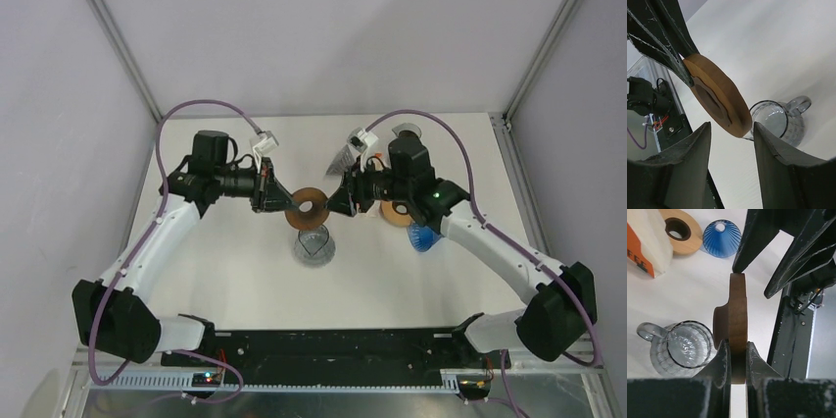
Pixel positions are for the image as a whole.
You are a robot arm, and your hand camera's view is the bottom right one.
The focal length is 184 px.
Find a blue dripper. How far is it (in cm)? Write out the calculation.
Position in the image: (722, 238)
Edges: (715, 256), (727, 220)
Apparent span = √((727 - 715)² + (256 - 220)²) = 38 px
Actual span ≈ 9.0 cm
Depth = focal length × actual span / apparent span = 184 × 9.0 / 38 = 43.6 cm
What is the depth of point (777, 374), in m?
0.083
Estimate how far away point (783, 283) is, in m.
0.180
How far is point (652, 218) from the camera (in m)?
0.312
